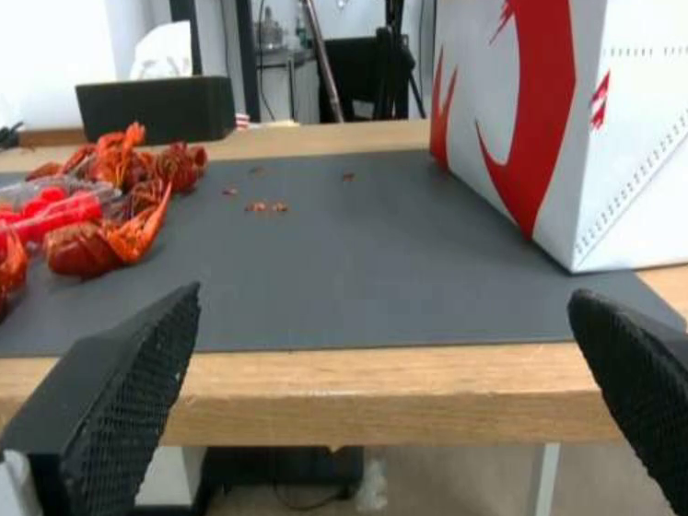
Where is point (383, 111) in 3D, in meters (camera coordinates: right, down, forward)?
(0.210, -0.586, 2.397)

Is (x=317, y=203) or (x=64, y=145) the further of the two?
(x=64, y=145)

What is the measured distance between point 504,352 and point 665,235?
140mm

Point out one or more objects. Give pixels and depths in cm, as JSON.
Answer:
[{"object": "tissue box", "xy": [155, 106], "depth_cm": 74.1}]

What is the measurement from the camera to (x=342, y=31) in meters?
2.79

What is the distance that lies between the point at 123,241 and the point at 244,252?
0.283ft

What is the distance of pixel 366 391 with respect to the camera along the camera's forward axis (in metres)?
0.20

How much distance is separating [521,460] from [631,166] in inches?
46.01

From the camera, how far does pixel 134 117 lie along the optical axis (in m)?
0.74

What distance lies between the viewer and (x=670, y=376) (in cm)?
8.3

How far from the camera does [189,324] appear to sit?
11.5cm

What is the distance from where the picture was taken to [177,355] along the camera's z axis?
0.11 meters

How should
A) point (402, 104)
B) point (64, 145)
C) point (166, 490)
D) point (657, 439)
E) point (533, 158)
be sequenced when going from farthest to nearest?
point (402, 104), point (166, 490), point (64, 145), point (533, 158), point (657, 439)

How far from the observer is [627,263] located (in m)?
0.28

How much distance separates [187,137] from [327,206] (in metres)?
0.43

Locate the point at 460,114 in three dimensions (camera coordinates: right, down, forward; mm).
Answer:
(106, -98, 410)

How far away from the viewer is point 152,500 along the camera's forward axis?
1.16m
